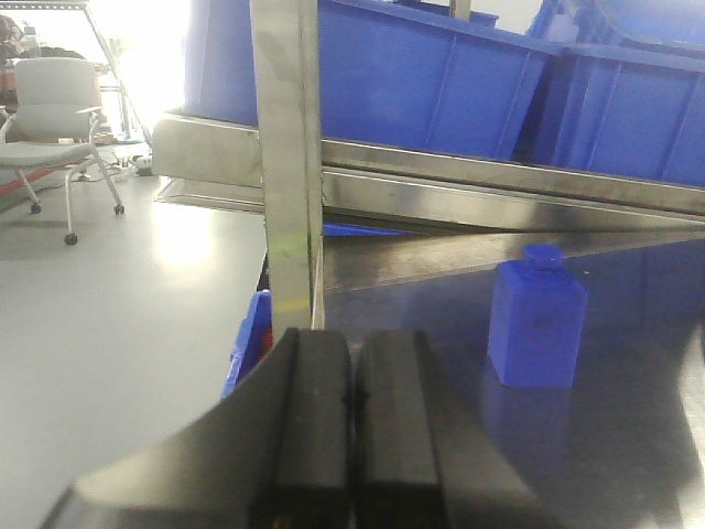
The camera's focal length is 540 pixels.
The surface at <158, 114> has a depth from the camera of 24.6 inches.
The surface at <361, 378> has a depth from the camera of 3.7 inches.
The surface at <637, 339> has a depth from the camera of 15.8 inches.
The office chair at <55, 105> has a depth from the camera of 106.7 inches.
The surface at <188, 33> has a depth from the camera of 24.4 inches.
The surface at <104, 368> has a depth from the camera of 63.6 inches.
